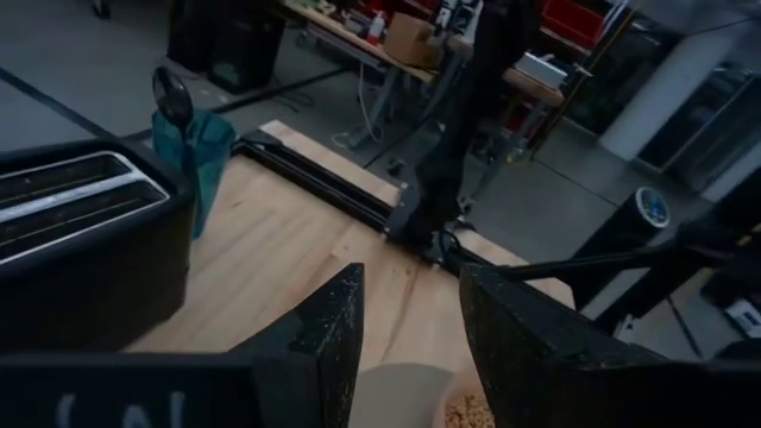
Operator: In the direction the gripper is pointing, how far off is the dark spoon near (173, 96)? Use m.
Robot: About 0.360 metres
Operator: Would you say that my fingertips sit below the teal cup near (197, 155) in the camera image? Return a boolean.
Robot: True
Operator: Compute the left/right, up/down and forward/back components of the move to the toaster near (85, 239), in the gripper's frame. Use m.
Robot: Left: 0.224 metres, down: 0.052 metres, forward: 0.153 metres
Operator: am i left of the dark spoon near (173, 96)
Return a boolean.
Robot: False
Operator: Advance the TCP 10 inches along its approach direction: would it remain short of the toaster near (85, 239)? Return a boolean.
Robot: False
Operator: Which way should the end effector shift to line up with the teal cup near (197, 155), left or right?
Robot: Left
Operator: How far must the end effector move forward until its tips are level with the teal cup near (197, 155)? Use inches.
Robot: About 14.7 inches
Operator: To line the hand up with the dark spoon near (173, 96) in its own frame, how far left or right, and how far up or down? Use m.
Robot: Left: 0.252 metres, up: 0.036 metres
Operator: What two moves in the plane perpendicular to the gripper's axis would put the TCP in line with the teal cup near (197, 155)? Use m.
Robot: Left: 0.240 metres, down: 0.033 metres
